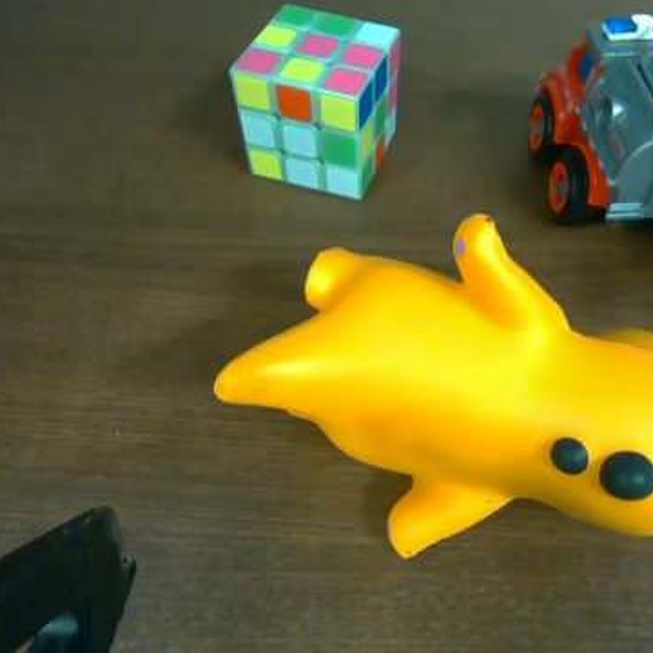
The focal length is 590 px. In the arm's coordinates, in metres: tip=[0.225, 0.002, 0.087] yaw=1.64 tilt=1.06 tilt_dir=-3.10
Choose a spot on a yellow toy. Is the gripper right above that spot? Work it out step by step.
Yellow toy: pixel (450, 381)
Where the gripper would land: (391, 628)
Error right in the image ≈ 0.013 m
Error up in the image ≈ 0.051 m
Image right, in the arm's axes = (cos(yaw), sin(yaw)) = (cos(1.64), sin(1.64)) = (-0.069, 0.998)
Image up, in the arm's axes = (-sin(yaw), cos(yaw)) = (-0.998, -0.069)
Move = error right · image right + error up · image up = 0.013 · (-0.069, 0.998) + 0.051 · (-0.998, -0.069) = (-0.052, 0.009) m
Target = tip + move = (0.225, 0.002) + (-0.052, 0.009) = (0.173, 0.011) m
Distance to move = √((-0.052)² + 0.009²) = 0.053 m
Lined up (within 0.02 m)? 0.053 ≥ 0.02, so no
